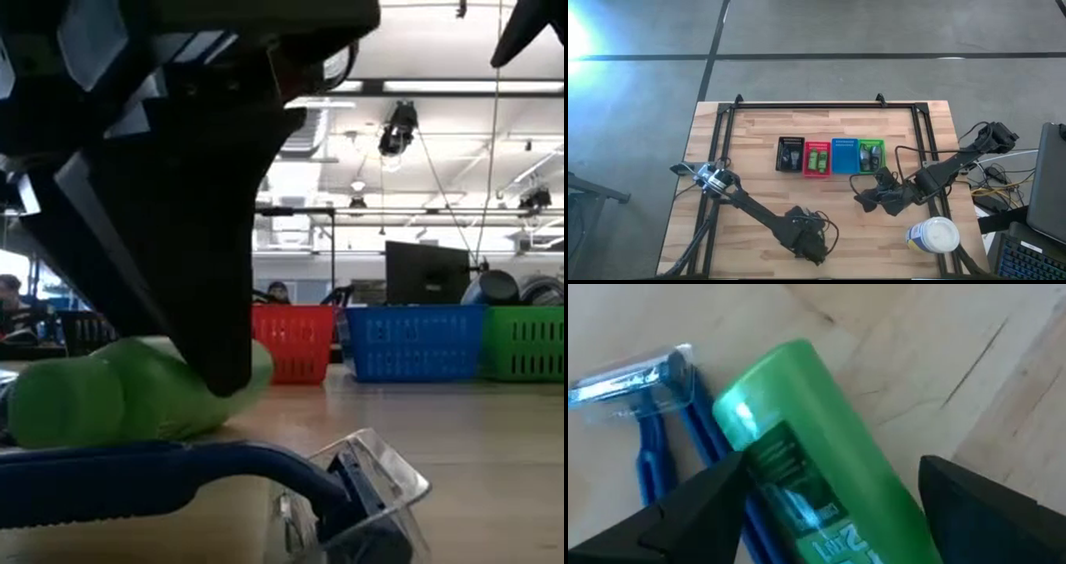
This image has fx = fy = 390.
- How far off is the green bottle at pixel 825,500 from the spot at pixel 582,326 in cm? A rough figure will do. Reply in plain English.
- Just about 11 cm.
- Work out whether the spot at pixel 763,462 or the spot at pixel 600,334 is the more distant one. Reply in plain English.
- That's the spot at pixel 600,334.
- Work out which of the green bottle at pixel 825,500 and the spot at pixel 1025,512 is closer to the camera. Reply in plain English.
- The spot at pixel 1025,512 is in front.
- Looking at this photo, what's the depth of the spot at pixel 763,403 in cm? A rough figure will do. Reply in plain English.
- Looks like 10 cm.
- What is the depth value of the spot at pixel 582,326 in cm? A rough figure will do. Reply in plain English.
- Close to 14 cm.
